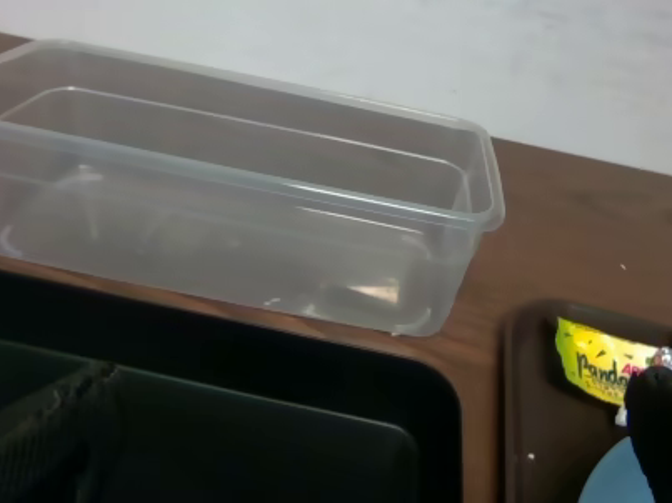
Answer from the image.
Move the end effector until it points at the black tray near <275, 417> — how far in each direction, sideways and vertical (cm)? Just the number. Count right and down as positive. (-5.0, 14.0)
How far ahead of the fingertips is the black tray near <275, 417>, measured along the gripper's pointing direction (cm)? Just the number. 12.3
